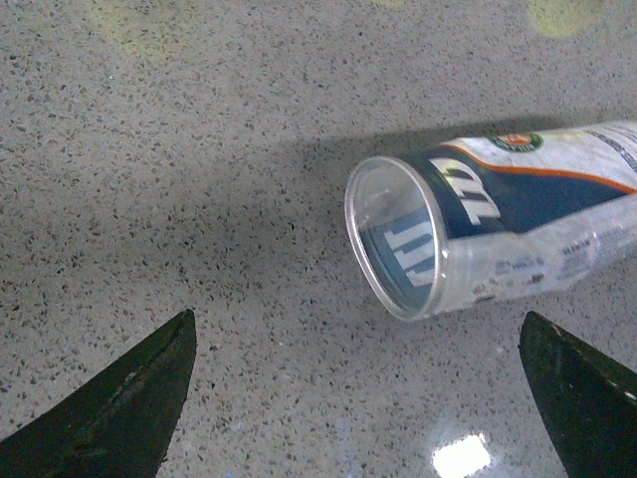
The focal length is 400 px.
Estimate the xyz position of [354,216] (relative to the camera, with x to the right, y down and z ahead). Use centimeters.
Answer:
(1.9, -1.5, 20.6)

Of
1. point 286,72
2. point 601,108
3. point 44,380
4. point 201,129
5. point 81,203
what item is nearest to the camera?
point 44,380

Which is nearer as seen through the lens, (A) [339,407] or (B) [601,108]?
(A) [339,407]

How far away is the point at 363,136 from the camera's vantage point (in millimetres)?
231

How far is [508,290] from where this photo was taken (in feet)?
0.54

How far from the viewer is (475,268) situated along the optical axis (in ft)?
0.50

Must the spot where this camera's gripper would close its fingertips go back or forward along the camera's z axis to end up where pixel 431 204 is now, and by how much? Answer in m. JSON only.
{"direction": "forward", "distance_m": 0.048}

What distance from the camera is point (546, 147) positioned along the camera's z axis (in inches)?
7.78

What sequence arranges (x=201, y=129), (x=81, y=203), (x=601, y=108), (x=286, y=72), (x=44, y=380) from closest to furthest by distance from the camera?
(x=44, y=380)
(x=81, y=203)
(x=201, y=129)
(x=286, y=72)
(x=601, y=108)

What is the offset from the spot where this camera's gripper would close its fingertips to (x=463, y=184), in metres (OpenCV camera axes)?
(0.051, -0.046, 0.063)

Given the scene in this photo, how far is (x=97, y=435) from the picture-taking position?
0.205 ft

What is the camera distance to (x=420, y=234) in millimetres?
209

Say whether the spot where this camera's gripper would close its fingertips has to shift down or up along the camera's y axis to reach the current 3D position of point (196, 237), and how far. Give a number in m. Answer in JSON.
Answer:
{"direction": "up", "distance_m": 0.025}

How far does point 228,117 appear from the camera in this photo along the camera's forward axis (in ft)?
0.68

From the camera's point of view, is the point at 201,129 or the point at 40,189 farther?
the point at 201,129

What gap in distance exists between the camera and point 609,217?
0.600 feet

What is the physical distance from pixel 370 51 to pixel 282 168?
105 millimetres

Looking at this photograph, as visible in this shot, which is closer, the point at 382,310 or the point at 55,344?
the point at 55,344

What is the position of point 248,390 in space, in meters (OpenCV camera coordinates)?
(-0.031, 0.065, 0.177)

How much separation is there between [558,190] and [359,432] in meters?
0.15

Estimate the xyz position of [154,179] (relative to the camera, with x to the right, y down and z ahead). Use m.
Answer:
(-0.077, -0.031, 0.187)

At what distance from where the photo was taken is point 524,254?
0.16m

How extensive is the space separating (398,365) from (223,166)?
13.5 centimetres

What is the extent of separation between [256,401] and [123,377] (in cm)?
11.4

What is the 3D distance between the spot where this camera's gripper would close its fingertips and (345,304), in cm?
10.1

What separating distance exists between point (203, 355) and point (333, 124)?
0.14 meters

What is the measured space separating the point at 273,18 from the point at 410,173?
0.14 metres
